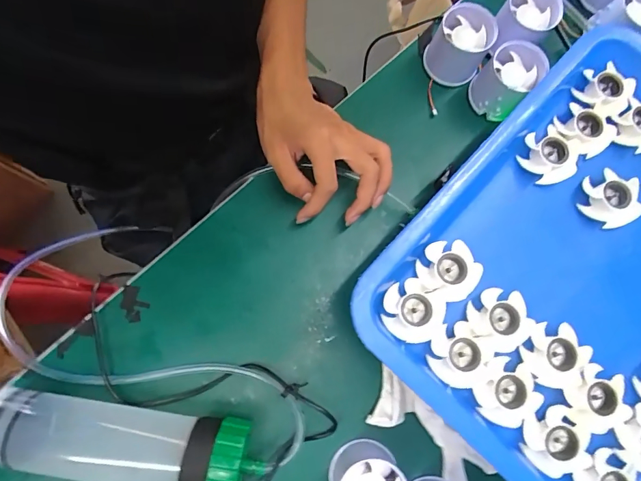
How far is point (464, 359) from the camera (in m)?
0.294
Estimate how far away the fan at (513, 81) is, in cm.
40.1
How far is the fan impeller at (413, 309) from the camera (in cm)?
30.9
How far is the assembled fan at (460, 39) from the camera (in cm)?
41.1
